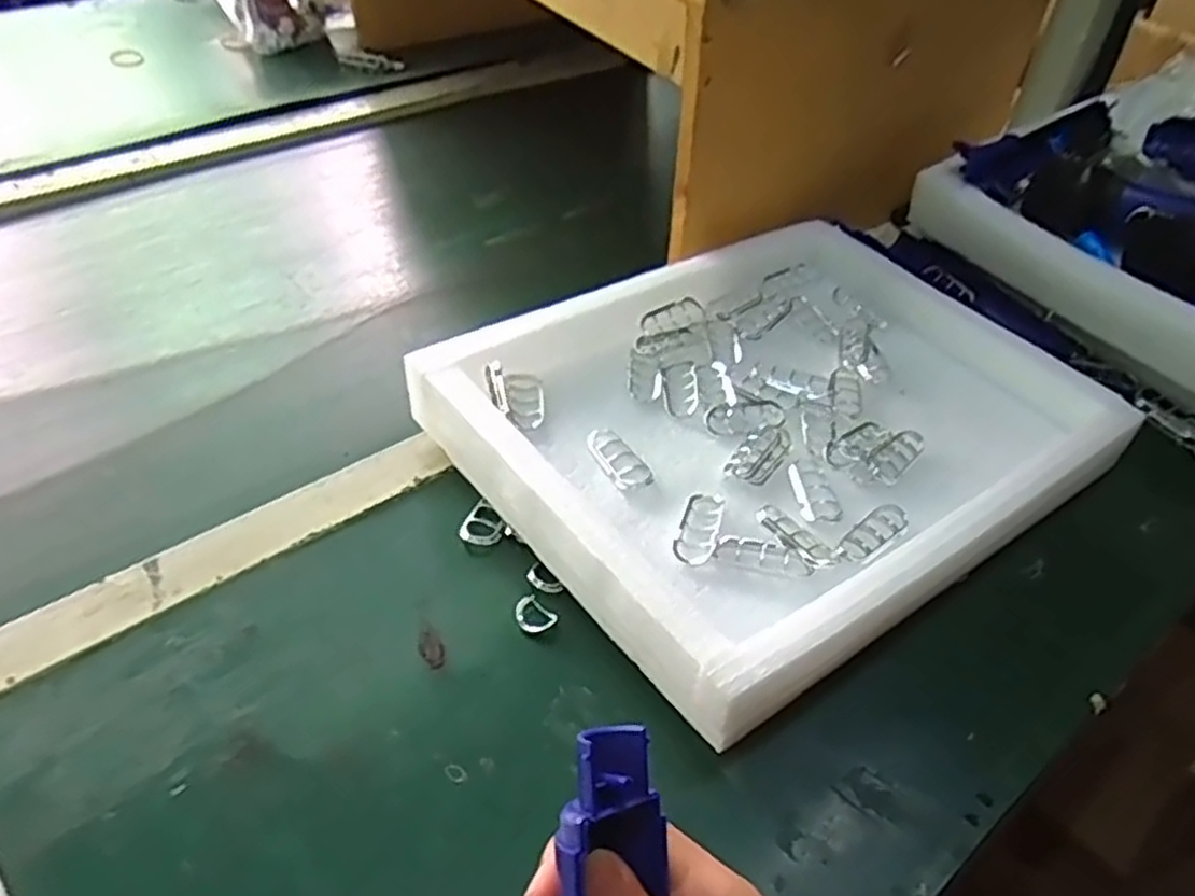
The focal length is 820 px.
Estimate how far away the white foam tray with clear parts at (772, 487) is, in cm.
49.9
